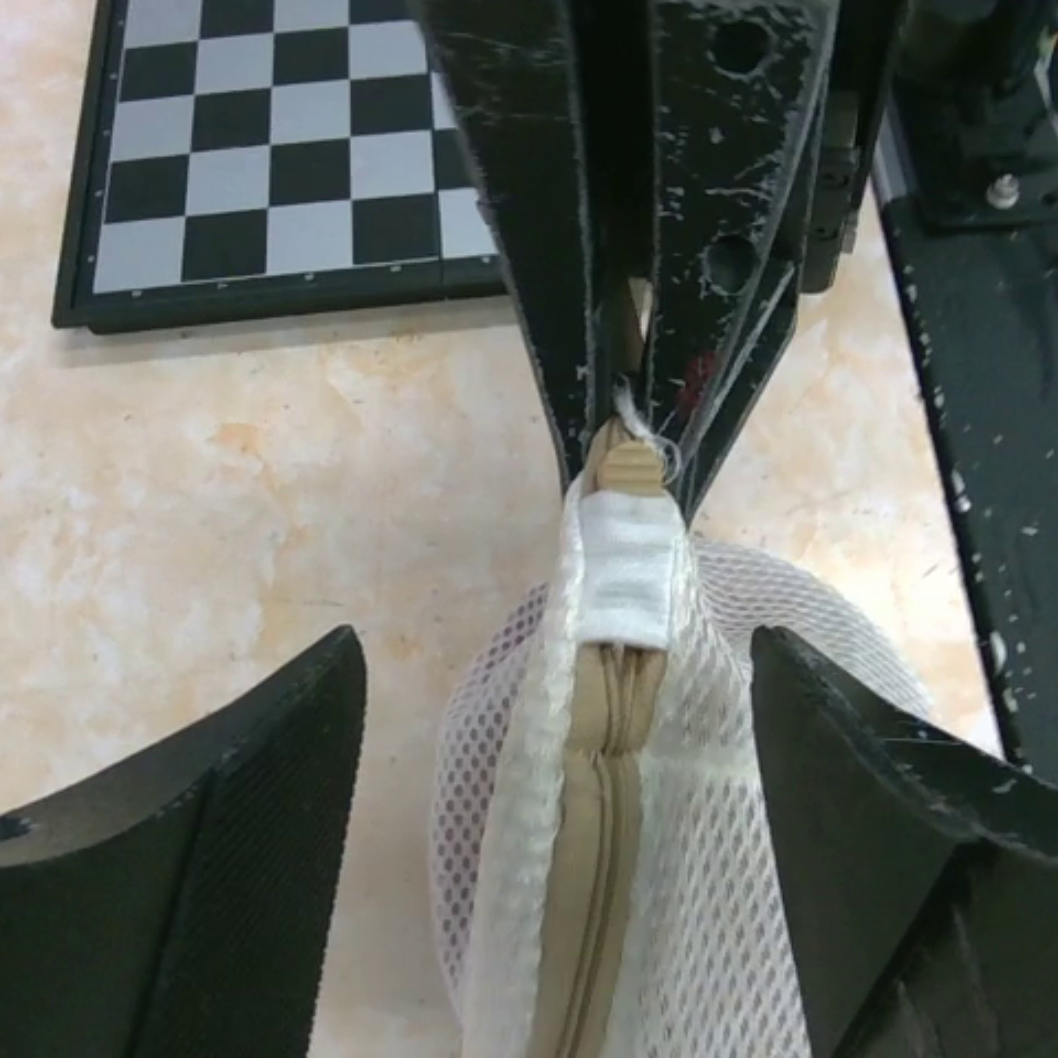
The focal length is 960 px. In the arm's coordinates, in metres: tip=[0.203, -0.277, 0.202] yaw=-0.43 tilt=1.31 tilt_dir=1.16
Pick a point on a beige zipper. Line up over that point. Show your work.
Beige zipper: pixel (618, 671)
Going straight down, the gripper lands at: (559, 652)
Gap right in the picture ~ 0.009 m
Gap up in the picture ~ -0.005 m
Picture right, in the arm's axes = (cos(yaw), sin(yaw)) = (cos(-0.43), sin(-0.43)) = (0.909, -0.417)
Picture up, in the arm's axes = (-sin(yaw), cos(yaw)) = (0.417, 0.909)
Move = gap right * picture right + gap up * picture up = 0.009 * (0.909, -0.417) + (-0.005) * (0.417, 0.909) = (0.006, -0.008) m
Goal = tip + move = (0.203, -0.277) + (0.006, -0.008) = (0.209, -0.285) m
Length of the move = sqrt(0.006**2 + (-0.008)**2) = 0.010 m
Lined up to begin with (within 0.02 m)? 0.010 < 0.02, so yes
